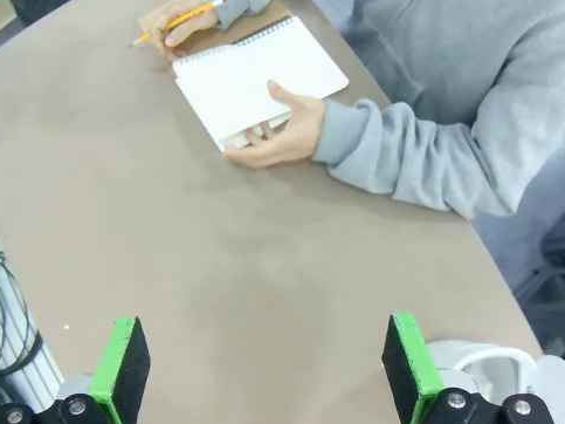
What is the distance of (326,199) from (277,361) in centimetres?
21.9

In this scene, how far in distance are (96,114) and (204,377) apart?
15.61 inches

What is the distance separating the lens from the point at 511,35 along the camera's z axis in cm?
43.3

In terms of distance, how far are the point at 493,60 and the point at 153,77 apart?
0.469 metres

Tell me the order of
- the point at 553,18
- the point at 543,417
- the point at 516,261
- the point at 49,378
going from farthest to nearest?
1. the point at 516,261
2. the point at 49,378
3. the point at 553,18
4. the point at 543,417

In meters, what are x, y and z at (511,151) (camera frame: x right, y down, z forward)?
(0.286, -0.078, 0.477)

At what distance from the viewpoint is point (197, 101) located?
577 millimetres

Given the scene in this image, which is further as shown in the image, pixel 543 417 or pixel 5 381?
pixel 5 381

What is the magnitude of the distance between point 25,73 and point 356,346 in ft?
2.146

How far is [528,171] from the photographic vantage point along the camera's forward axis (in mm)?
489

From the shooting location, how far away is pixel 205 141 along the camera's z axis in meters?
0.569

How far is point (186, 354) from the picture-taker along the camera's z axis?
51.2cm

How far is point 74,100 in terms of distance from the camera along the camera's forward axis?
1.884 feet

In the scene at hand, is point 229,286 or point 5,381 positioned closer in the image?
point 229,286

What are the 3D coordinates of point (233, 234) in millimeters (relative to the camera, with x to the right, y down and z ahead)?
(-63, 29, 545)

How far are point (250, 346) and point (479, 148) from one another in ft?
1.272

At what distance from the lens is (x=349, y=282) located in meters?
0.539

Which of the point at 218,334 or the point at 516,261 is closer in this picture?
the point at 218,334

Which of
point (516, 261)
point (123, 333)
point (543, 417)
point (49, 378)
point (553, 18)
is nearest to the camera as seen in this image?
point (543, 417)

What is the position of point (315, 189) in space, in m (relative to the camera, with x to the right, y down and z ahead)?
(0.043, -0.030, 0.562)

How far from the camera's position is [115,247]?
535mm

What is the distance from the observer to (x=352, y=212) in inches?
21.96

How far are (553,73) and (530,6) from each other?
86mm
